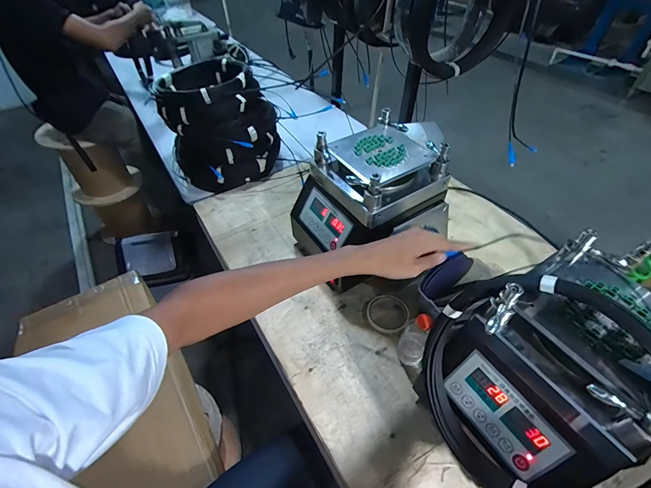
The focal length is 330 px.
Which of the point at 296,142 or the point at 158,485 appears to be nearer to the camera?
the point at 158,485

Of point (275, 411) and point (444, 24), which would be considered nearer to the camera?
point (444, 24)

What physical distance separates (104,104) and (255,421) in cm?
156.5

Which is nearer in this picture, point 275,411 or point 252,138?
point 252,138

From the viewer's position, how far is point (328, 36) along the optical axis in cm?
161.5

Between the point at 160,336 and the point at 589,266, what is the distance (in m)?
0.57

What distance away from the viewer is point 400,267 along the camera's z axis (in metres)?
0.47

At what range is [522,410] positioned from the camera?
1.415 feet

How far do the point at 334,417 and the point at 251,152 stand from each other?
75.3 cm

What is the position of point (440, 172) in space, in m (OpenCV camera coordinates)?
(0.231, -0.145, 0.660)

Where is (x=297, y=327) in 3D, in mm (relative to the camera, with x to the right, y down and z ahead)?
(-60, 180, 708)

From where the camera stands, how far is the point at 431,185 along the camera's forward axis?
66.6cm

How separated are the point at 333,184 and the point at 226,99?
0.45 m

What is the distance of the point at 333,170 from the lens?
70.3 cm

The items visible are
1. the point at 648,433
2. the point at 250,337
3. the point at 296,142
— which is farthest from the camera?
the point at 250,337

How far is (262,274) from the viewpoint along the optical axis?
17.27 inches

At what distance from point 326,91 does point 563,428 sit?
1.40 m

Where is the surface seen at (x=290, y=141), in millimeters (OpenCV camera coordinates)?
(-132, -386, 1230)

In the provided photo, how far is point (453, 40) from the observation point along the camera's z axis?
3.324 ft

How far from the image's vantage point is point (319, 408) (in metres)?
0.60

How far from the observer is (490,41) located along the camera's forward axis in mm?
949

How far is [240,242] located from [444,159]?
0.54 meters

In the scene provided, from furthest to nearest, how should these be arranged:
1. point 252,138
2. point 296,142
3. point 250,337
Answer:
point 250,337, point 296,142, point 252,138
